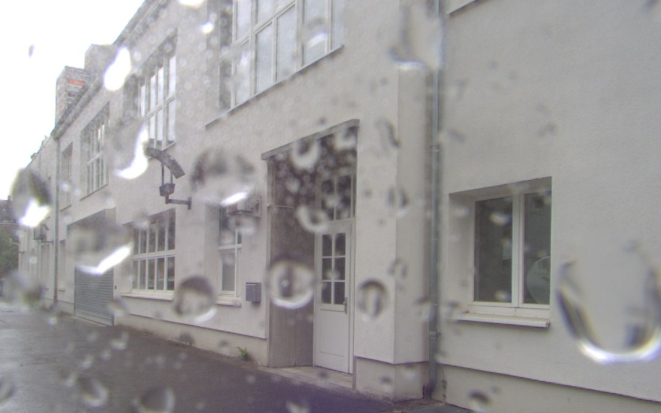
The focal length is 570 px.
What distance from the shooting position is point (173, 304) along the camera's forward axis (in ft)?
43.3

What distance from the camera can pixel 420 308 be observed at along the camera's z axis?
23.9 feet

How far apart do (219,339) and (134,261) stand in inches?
294

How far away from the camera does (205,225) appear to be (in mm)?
11902

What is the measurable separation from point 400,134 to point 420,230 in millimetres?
1179

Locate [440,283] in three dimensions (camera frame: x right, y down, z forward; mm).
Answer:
(1352, 937, 7286)

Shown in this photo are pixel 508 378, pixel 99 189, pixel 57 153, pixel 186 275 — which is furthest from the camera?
pixel 57 153

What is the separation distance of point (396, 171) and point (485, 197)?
1.13 metres

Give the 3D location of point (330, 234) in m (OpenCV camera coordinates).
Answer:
(0.00, 0.46, 9.68)

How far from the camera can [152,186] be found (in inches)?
589

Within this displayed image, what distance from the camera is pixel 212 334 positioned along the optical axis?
11.3 metres

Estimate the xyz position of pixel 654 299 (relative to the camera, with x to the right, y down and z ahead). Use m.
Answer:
(2.79, 0.80, 5.36)

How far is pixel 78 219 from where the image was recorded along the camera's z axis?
23.0 metres

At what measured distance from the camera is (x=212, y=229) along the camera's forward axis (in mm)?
12035

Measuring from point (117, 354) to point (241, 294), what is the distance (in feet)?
9.38

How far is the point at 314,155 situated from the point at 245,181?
7.02 feet

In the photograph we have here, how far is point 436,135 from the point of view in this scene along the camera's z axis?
292 inches

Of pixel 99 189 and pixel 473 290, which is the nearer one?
pixel 473 290

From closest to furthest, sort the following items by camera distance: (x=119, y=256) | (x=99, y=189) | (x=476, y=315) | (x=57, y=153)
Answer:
(x=476, y=315) → (x=119, y=256) → (x=99, y=189) → (x=57, y=153)

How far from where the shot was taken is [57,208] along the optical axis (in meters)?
26.9

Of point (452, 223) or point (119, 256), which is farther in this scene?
point (119, 256)

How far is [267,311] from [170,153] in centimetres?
609

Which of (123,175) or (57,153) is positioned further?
(57,153)
